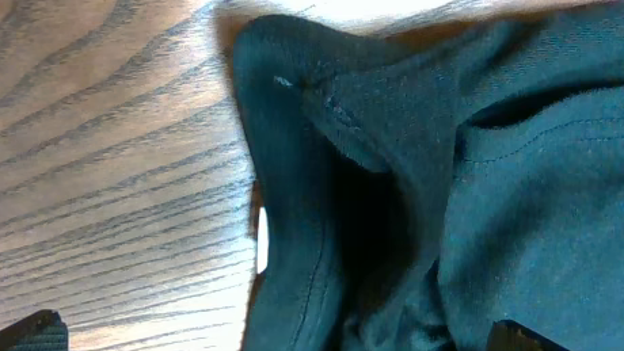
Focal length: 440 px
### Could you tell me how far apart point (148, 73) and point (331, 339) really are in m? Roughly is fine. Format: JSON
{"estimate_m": 0.12}

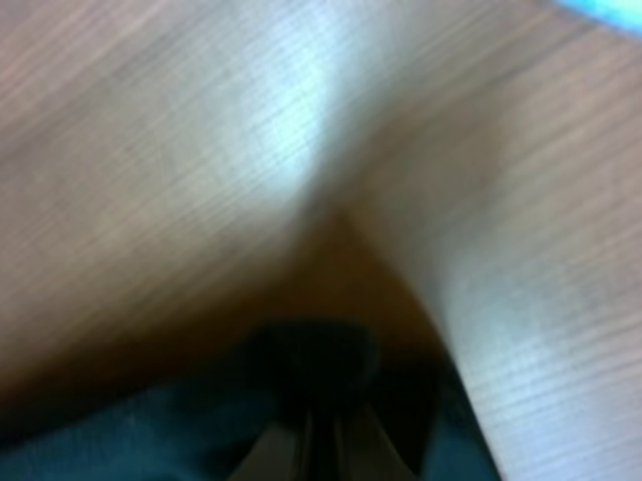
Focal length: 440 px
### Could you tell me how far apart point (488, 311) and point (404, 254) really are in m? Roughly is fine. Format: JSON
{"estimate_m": 0.05}

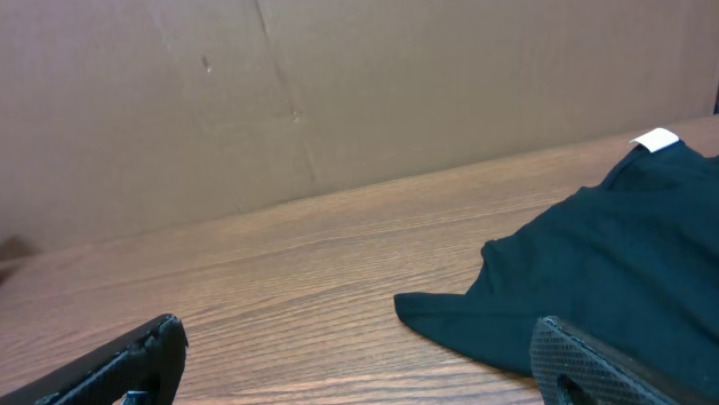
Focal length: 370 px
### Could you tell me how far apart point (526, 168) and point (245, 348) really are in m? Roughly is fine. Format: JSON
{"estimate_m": 0.46}

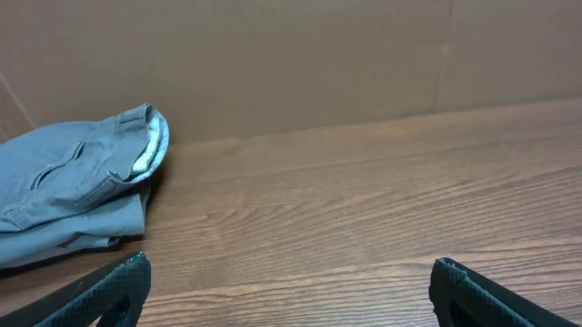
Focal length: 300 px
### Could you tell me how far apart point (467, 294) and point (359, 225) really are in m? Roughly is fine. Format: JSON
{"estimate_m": 0.29}

